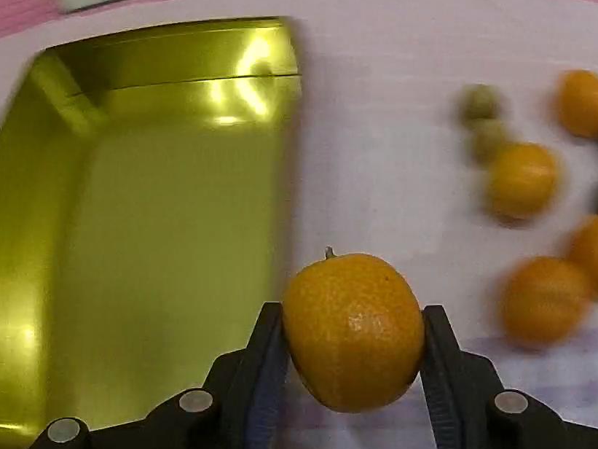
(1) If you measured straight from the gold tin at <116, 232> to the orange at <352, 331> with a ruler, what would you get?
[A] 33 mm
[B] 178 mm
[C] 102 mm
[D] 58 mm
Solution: B
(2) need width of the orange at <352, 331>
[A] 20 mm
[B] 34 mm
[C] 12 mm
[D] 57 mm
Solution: B
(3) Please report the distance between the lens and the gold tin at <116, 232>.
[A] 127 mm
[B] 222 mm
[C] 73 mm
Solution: B
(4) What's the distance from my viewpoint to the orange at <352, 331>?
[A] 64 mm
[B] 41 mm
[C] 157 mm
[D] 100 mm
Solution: D
